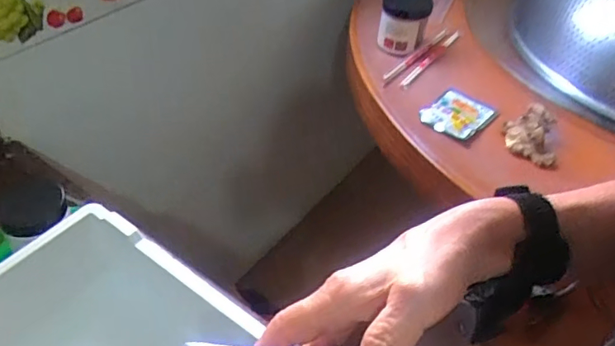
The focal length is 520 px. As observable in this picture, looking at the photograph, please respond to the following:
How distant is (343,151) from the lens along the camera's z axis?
1.779 m

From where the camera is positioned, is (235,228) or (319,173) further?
(319,173)

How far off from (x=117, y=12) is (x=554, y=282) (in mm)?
642

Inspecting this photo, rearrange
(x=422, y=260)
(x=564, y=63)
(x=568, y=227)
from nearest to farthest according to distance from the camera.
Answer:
(x=422, y=260), (x=568, y=227), (x=564, y=63)

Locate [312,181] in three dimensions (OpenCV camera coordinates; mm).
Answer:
(16, 27, 1708)

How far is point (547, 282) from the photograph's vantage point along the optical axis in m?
0.331

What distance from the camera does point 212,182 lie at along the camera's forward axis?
137.2cm

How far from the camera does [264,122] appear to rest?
1444 millimetres

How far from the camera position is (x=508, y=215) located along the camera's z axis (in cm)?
31.1

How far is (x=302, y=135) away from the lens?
1602 millimetres

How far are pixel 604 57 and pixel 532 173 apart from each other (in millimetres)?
242

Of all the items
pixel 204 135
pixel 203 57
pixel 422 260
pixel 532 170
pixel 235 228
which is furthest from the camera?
pixel 235 228

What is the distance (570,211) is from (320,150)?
4.585 ft

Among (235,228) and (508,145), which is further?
(235,228)

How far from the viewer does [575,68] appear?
33.51 inches

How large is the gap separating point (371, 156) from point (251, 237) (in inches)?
20.36

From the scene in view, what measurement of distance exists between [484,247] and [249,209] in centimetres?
125.6

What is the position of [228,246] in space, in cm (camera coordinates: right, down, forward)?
(-24.2, 22.4, 157.3)

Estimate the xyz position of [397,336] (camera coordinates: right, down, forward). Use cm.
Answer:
(4.5, 8.2, 26.1)

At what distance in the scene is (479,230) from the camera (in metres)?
0.303

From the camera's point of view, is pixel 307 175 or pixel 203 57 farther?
pixel 307 175

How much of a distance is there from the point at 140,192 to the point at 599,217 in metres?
1.026

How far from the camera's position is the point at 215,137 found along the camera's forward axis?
1.339m
